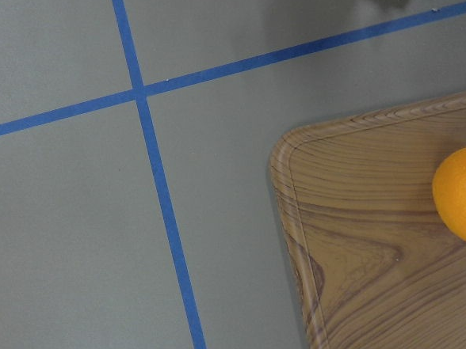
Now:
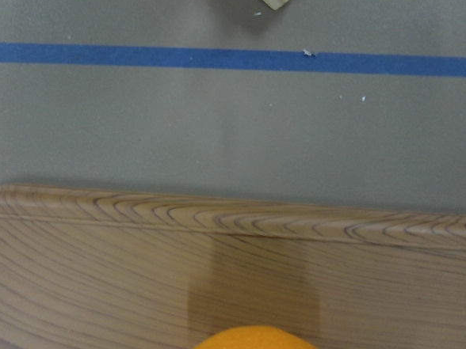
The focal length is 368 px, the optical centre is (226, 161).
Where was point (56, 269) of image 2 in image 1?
[344, 161]
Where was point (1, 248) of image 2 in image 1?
[311, 158]
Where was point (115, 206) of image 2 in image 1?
[364, 119]
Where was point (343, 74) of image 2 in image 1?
[458, 16]
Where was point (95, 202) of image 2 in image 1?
[353, 121]
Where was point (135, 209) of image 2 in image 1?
[376, 117]
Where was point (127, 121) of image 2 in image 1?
[346, 76]
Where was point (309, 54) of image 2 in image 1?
[436, 10]
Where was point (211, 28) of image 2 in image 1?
[376, 12]
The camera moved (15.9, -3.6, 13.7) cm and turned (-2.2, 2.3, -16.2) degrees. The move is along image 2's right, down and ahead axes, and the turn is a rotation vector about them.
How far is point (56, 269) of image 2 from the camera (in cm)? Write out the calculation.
Match in image 1: (344, 161)
Lens distortion: small
With the camera's turn undone = (344, 161) rotated by (2.2, -2.3, 16.2) degrees = (325, 178)
Shift in x = 325 - 56 = 269 px
Pixels from centre = 325 - 226 = 99 px
Depth = (focal length × move right - pixels from centre × move ahead) / shift = (368 × 15.9 - 99 × 13.7) / 269 = (5851.2 - 1356.3) / 269 = 4494.9 / 269 = 16.7 cm
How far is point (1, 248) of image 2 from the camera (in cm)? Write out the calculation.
Match in image 1: (311, 158)
Lens distortion: small
With the camera's turn undone = (311, 158) rotated by (2.2, -2.3, 16.2) degrees = (295, 166)
Shift in x = 295 - 1 = 294 px
Pixels from centre = 295 - 226 = 69 px
Depth = (focal length × move right - pixels from centre × move ahead) / shift = (368 × 15.9 - 69 × 13.7) / 294 = (5851.2 - 945.3) / 294 = 4905.9 / 294 = 16.7 cm
